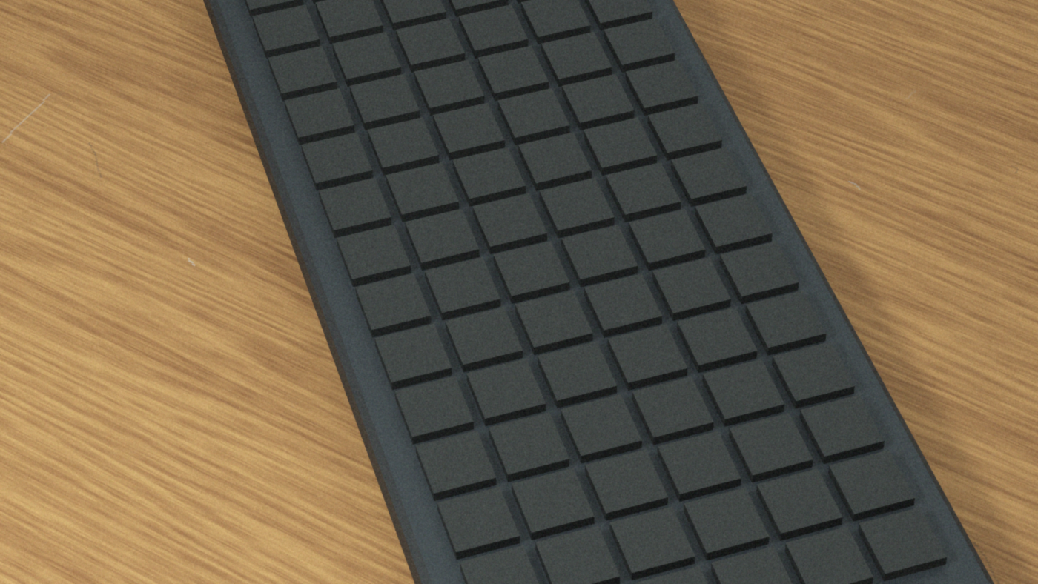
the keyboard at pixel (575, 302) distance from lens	27 inches.
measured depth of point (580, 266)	27 inches.
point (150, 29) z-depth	31 inches.
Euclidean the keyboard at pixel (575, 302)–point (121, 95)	7 inches.
